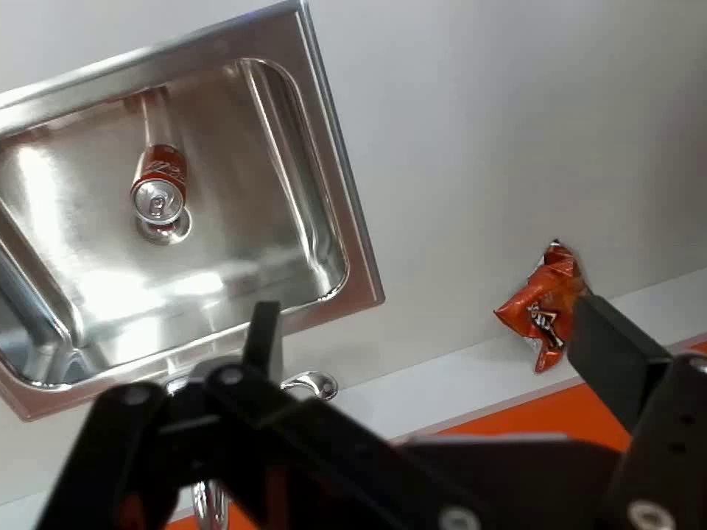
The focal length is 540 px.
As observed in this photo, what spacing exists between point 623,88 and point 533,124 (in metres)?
0.105

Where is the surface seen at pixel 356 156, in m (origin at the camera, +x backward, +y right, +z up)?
(-0.585, 0.002, 0.117)

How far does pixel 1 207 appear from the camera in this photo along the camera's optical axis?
0.614 m

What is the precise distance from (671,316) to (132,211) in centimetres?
71.9

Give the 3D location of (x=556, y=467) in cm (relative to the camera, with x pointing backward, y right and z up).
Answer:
(-9.2, 3.4, -3.4)

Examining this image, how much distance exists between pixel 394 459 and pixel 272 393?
34mm

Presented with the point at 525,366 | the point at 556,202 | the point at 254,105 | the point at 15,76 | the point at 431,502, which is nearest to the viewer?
the point at 431,502

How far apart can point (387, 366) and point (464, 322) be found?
0.122 metres

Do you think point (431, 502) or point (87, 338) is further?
point (87, 338)

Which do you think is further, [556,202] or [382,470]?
[556,202]

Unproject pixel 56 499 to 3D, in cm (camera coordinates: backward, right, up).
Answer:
(-8.1, -4.6, -3.6)

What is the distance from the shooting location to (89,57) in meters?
0.481

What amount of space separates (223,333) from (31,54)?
1.199 ft

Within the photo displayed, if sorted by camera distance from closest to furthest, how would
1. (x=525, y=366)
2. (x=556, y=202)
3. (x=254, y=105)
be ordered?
1. (x=254, y=105)
2. (x=556, y=202)
3. (x=525, y=366)

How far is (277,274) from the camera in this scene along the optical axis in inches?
28.41

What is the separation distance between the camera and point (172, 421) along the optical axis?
10.9 centimetres

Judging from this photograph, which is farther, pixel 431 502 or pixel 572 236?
pixel 572 236

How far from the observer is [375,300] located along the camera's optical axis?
683mm

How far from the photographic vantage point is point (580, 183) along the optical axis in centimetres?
66.8

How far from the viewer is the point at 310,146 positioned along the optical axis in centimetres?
57.8

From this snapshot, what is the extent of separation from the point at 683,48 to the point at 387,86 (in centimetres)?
32.8

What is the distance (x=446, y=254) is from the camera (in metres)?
0.681

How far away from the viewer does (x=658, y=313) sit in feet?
2.490
